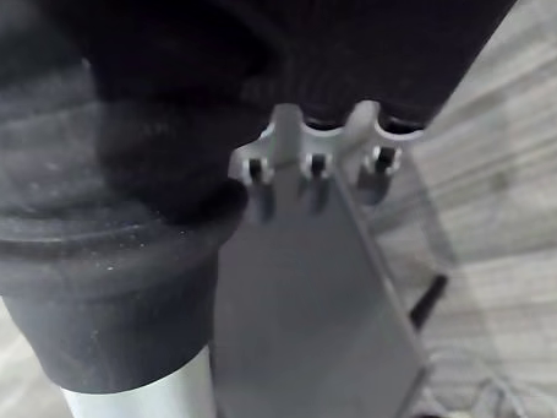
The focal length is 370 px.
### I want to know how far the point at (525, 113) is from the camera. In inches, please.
around 21.5 inches

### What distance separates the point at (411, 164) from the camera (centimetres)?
around 68.5 centimetres

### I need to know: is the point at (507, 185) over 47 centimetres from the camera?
yes

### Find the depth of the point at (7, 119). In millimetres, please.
around 44 millimetres

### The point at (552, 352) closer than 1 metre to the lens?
yes

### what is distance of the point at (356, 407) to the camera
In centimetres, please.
around 41.2 centimetres

